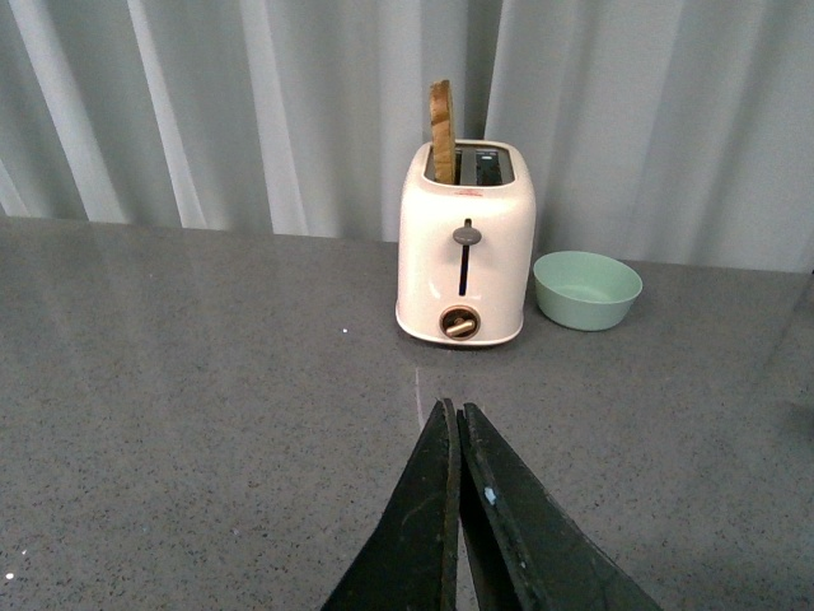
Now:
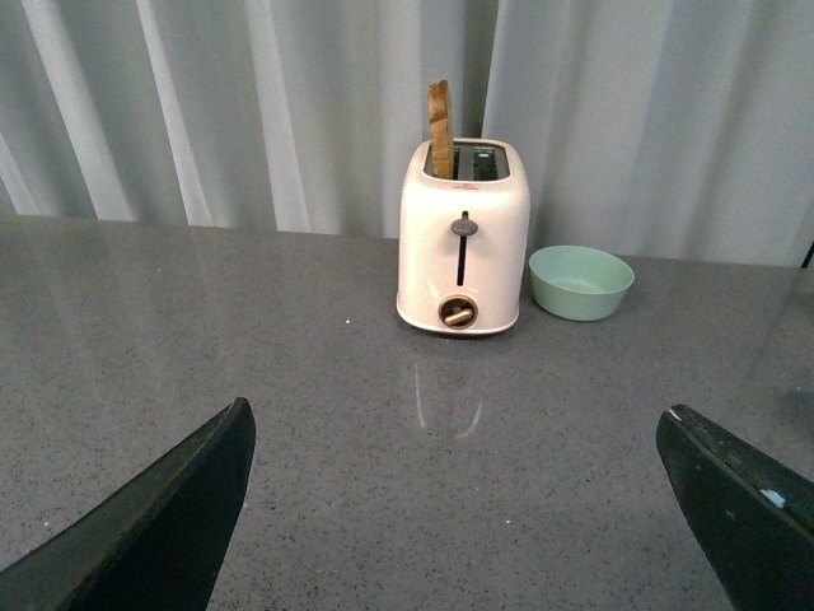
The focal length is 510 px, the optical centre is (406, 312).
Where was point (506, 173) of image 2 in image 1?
[510, 178]
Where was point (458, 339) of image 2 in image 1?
[460, 350]
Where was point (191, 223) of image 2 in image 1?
[185, 225]
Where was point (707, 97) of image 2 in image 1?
[718, 98]
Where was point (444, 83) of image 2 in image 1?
[446, 83]
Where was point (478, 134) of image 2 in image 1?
[481, 134]
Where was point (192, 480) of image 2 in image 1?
on the gripper
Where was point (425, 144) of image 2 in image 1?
[426, 146]
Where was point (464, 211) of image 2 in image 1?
[467, 219]
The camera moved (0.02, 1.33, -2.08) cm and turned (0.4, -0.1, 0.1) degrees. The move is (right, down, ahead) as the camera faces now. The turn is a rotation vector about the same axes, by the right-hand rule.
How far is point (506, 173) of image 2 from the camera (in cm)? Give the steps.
Same point in image 1: (510, 178)
Lens distortion: small
Without the rotation = (510, 178) rotated by (-0.4, 0.1, -0.1) degrees = (511, 182)
Parallax in y = 182 - 173 = 9 px, too small to triangulate
Estimated depth: about 52.0 cm
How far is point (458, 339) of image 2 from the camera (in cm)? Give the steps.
Same point in image 1: (460, 350)
Lens distortion: small
Without the rotation = (460, 350) rotated by (-0.4, 0.1, -0.1) degrees = (461, 353)
Parallax in y = 353 - 339 = 14 px
Pixels from centre = 353 - 312 = 41 px
Depth = (focal length * move down - pixels from centre * move ahead) / parallax = (510 * 1.33 - 41 * (-2.08)) / 14 = (678.3 - (-85.28)) / 14 = 763.58 / 14 = 54.5 cm
